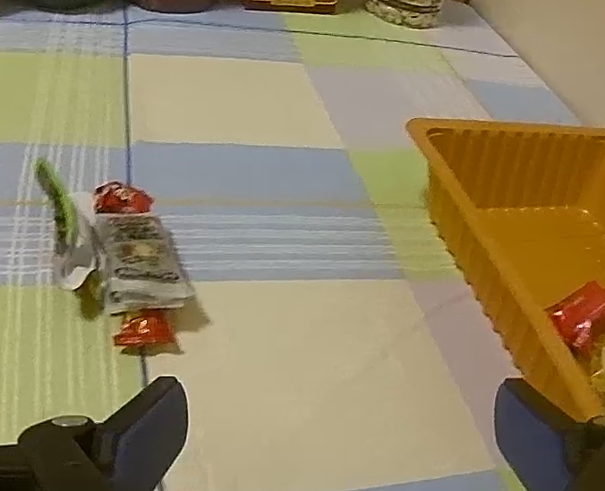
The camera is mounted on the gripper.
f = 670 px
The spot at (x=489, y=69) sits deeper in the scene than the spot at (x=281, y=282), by 30.2 cm.
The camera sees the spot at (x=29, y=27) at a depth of 59.7 cm.
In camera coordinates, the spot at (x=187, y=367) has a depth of 35.2 cm.
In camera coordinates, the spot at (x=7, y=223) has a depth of 40.3 cm.
